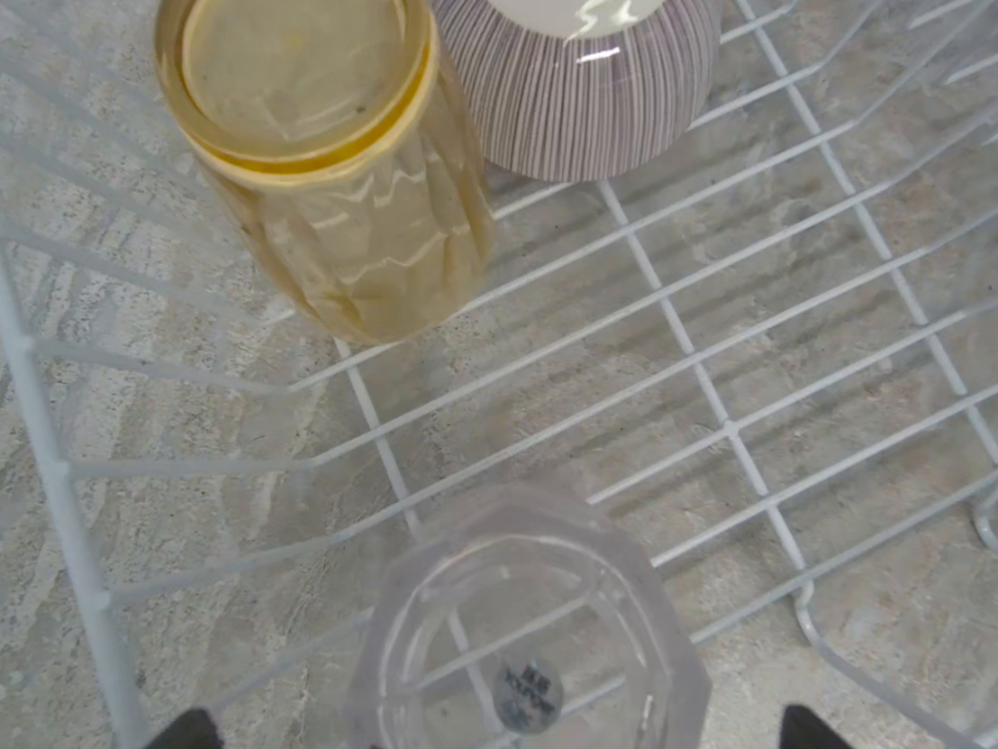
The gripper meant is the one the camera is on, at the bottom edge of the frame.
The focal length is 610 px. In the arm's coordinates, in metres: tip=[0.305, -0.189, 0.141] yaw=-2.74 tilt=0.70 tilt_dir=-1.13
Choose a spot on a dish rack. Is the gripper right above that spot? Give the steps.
Dish rack: pixel (982, 271)
Going straight down, the gripper lands at: (500, 630)
Offset right in the image ≈ 0.193 m
Offset up in the image ≈ 0.128 m
Image right, in the arm's axes = (cos(yaw), sin(yaw)) = (cos(-2.74), sin(-2.74)) = (-0.920, -0.391)
Image up, in the arm's axes = (-sin(yaw), cos(yaw)) = (0.391, -0.920)
Move = offset right * image right + offset up * image up = 0.193 * (-0.920, -0.391) + 0.128 * (0.391, -0.920) = (-0.128, -0.193) m
New position = tip + move = (0.305, -0.189) + (-0.128, -0.193) = (0.177, -0.382) m
Length of the move = sqrt((-0.128)^2 + (-0.193)^2) = 0.232 m
Lined up (within 0.02 m)? 0.232 >= 0.02, so no
